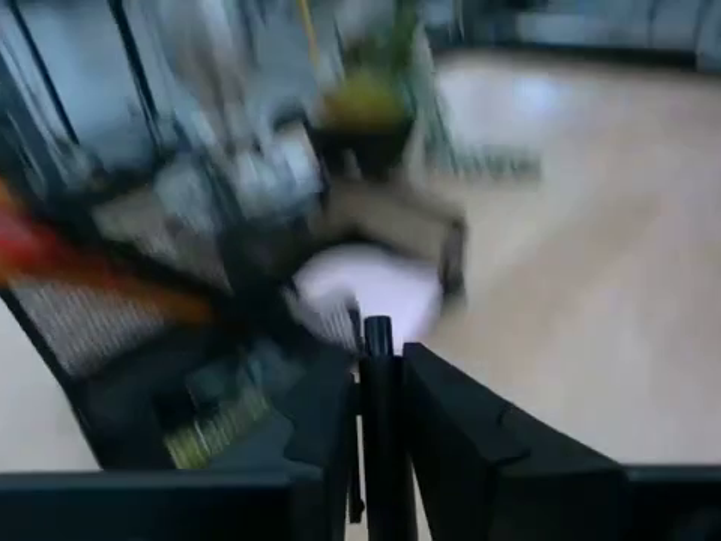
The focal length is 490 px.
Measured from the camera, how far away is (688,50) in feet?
1.828

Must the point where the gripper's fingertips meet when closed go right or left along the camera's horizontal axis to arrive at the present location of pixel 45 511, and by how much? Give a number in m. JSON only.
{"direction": "left", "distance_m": 0.025}

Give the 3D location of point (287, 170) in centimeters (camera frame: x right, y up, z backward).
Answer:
(-5.2, 7.1, -34.4)

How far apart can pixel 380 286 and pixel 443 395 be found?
201 mm

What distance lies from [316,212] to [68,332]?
0.595 feet

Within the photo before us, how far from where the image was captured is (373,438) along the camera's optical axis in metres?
0.095

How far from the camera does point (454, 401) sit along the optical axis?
0.077 m

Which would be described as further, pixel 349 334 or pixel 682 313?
pixel 682 313

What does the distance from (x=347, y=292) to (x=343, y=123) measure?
16.2 centimetres

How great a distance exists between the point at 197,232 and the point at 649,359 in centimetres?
23.0

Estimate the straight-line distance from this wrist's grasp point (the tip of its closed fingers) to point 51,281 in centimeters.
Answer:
14.3

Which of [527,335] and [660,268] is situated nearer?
[527,335]

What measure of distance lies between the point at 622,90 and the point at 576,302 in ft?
1.128

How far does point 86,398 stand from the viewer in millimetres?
199

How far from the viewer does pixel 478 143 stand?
437 mm

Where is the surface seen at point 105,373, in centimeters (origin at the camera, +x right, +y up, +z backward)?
(-11.4, -4.6, -20.8)

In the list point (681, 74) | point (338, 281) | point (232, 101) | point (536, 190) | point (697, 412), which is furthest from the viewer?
point (681, 74)

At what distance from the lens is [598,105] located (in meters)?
0.491

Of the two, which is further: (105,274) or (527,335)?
(527,335)

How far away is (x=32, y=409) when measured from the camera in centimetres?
23.4

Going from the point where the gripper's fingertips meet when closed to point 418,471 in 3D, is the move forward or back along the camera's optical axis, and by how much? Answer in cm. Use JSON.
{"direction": "back", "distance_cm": 2.1}

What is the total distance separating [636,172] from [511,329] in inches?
8.15

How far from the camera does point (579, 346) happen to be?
25.1 cm

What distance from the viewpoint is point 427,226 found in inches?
11.32

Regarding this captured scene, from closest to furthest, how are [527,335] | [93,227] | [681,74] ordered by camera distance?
1. [93,227]
2. [527,335]
3. [681,74]

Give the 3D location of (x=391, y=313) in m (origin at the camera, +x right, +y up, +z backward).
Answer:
(0.016, -0.023, -0.262)

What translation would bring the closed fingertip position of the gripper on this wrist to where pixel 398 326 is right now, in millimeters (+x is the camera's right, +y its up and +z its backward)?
(18, -9, -145)
